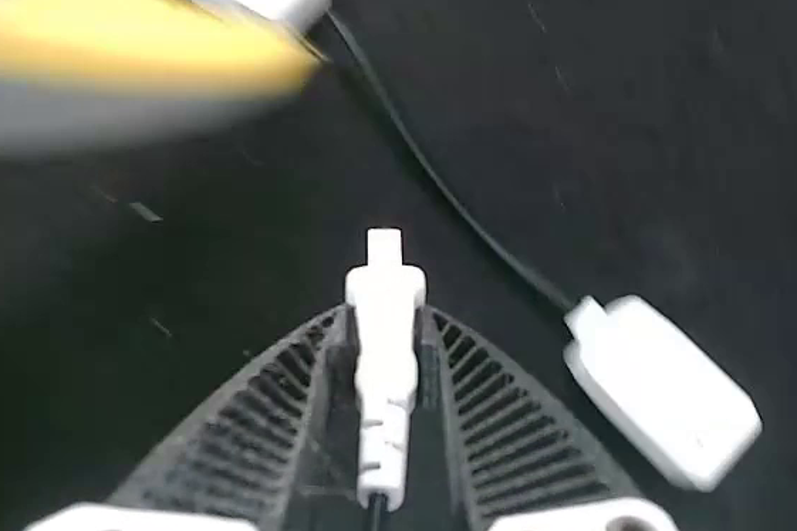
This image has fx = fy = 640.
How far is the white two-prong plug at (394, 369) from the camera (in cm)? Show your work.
True size: about 1.1 cm
Edges: (355, 369), (418, 369)
Size in pixels = 418 - 355 = 63 px
Depth = focal length * true size / size in pixels = 640 * 1.1 / 63 = 11.2 cm
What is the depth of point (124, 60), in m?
0.099
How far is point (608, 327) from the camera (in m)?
0.195
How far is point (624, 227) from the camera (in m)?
0.218
